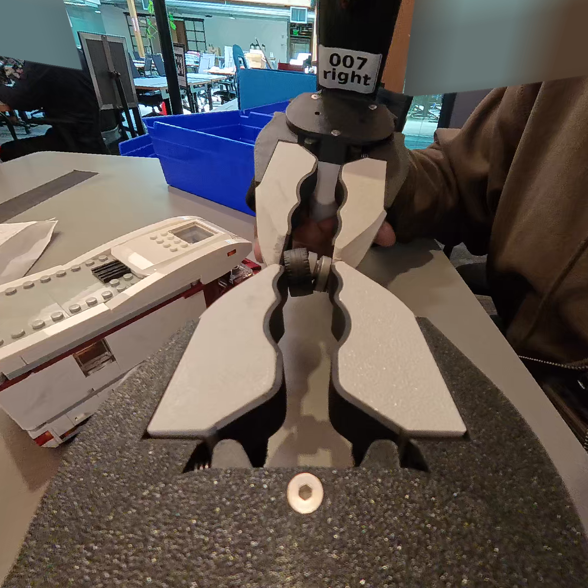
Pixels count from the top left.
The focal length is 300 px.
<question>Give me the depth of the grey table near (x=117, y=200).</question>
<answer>473 millimeters</answer>
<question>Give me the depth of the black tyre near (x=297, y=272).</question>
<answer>133 millimeters</answer>
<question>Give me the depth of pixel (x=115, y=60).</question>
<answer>1543 millimeters</answer>
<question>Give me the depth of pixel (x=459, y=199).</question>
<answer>354 millimeters</answer>
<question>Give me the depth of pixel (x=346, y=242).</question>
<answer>149 millimeters</answer>
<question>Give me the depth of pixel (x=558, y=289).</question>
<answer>231 millimeters</answer>
